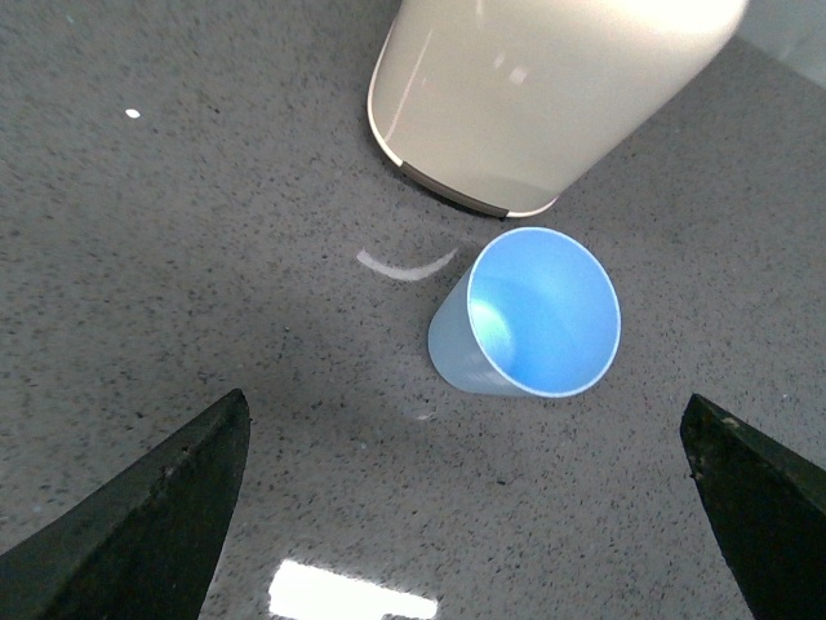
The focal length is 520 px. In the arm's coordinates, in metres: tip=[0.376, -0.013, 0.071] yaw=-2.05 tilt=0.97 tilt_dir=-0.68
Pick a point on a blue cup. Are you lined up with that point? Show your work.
Blue cup: at (525, 326)
Where the gripper would land if it went straight down: (327, 491)
Offset right in the picture ≈ 0.101 m
Offset up in the picture ≈ 0.092 m
Picture right, in the arm's axes = (cos(yaw), sin(yaw)) = (cos(-2.05), sin(-2.05)) = (-0.461, -0.887)
Picture up, in the arm's axes = (-sin(yaw), cos(yaw)) = (0.887, -0.461)
Move = offset right · picture right + offset up · picture up = 0.101 · (-0.461, -0.887) + 0.092 · (0.887, -0.461) = (0.035, -0.132) m
Target = tip + move = (0.376, -0.013) + (0.035, -0.132) = (0.411, -0.145) m
Distance to move = √(0.035² + (-0.132)²) = 0.137 m
Lined up (within 0.02 m)? 0.137 ≥ 0.02, so no
